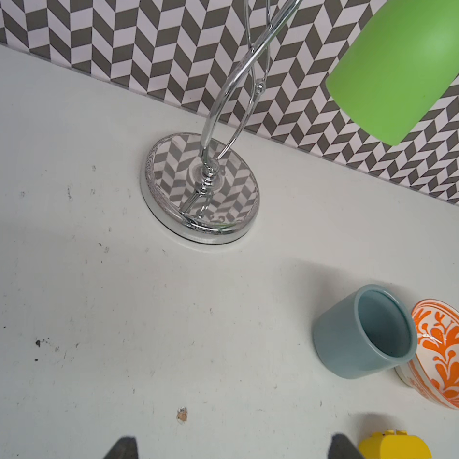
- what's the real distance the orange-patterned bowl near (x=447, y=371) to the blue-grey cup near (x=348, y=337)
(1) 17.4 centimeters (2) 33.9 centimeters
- 1
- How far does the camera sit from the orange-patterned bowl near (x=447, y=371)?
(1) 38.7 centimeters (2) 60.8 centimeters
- 1
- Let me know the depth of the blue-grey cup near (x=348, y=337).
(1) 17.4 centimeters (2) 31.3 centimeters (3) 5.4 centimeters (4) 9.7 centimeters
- 2
